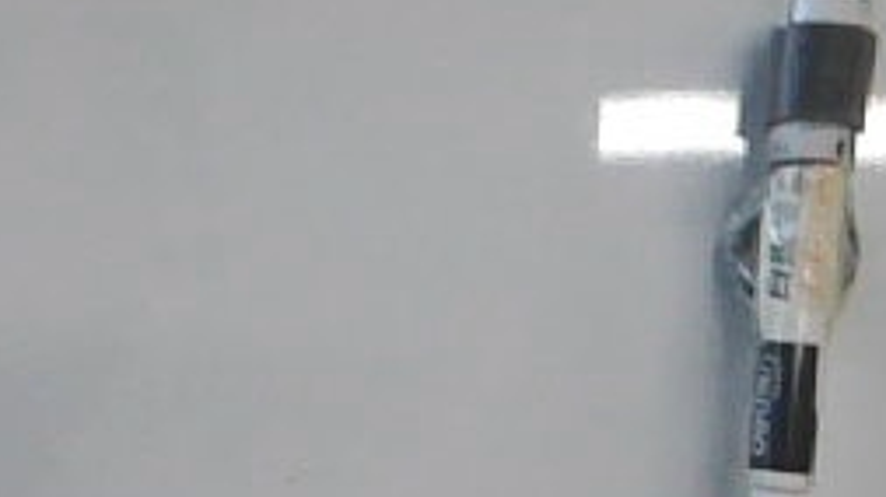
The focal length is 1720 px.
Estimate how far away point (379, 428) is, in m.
0.407
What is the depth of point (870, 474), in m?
0.405
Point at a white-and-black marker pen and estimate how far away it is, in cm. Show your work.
Pixel: (821, 61)
Endpoints: (754, 280), (841, 289)
Span in the image = √((841 - 754)² + (289 - 280)²) = 87 px
Physical span ≈ 1.9 cm
Distance from the camera = focal length · physical span / span in the image = 1720 · 1.9 / 87 = 37.6 cm
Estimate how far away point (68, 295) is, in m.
0.406
